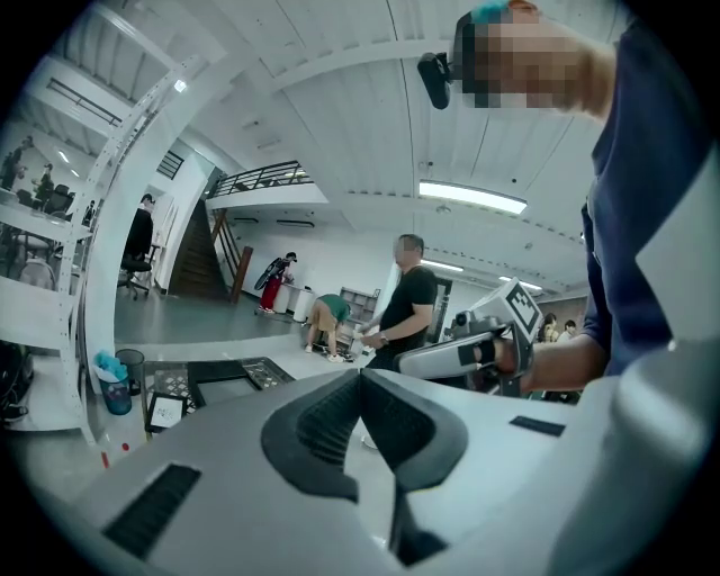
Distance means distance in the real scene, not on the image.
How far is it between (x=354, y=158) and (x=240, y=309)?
3.225 m

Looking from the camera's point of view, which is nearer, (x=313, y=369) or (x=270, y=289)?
(x=313, y=369)

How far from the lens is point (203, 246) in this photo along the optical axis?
3.306 m

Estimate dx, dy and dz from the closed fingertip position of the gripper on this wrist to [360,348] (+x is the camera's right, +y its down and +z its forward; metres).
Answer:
(0.022, 1.215, 3.305)

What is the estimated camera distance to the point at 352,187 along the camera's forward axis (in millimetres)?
2593

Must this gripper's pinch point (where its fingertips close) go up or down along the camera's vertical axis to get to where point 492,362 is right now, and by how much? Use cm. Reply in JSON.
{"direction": "down", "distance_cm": 2.3}

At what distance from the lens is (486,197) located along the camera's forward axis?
1.385 metres

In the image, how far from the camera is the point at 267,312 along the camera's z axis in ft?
11.231

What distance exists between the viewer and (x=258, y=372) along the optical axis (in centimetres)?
69.4

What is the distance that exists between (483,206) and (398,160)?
141.1cm

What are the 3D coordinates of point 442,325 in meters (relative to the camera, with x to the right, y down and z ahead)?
(2.865, 1.316, 5.404)

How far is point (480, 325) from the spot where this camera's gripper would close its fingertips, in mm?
142

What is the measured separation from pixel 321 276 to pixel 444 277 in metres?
4.198

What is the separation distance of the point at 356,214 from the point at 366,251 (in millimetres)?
877

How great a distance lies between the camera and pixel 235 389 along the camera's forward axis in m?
0.433

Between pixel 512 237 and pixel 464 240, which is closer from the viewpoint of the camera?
pixel 512 237

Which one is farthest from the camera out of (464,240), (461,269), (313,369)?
(461,269)

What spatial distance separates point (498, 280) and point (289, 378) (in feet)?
19.661

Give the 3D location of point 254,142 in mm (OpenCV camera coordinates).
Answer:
(-4250, -5934, 4991)

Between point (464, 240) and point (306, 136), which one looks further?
point (464, 240)

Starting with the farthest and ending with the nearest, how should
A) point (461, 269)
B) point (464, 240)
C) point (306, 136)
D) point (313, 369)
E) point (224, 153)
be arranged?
point (224, 153)
point (461, 269)
point (464, 240)
point (313, 369)
point (306, 136)

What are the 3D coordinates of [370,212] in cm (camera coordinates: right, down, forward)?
(23.2, -151.5, 323.1)

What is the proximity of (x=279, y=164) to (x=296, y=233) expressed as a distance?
1.951 m

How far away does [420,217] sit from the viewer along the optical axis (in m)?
2.940

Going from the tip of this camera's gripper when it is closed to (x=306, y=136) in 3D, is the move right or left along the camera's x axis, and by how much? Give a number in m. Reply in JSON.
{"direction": "left", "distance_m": 0.646}

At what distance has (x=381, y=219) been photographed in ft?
11.218

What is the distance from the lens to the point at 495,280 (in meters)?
4.436
